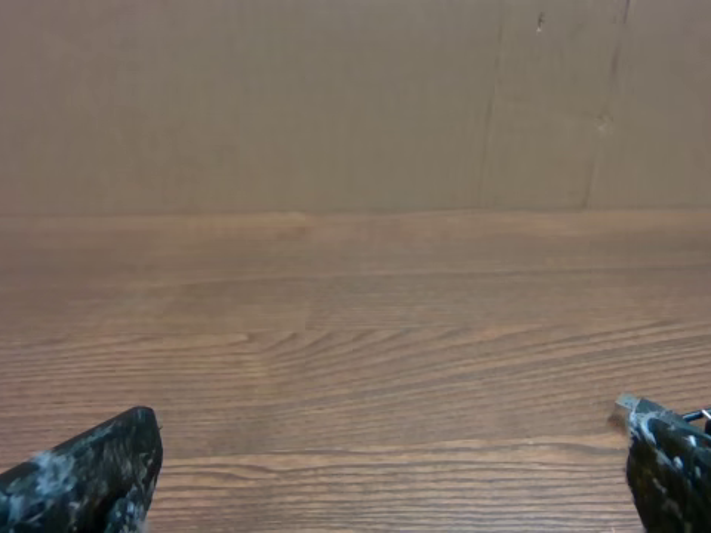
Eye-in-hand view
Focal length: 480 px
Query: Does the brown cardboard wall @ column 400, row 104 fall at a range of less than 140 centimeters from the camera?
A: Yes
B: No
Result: A
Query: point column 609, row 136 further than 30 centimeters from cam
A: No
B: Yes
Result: B
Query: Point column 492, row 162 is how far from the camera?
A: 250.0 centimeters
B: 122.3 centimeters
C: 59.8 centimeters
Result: C
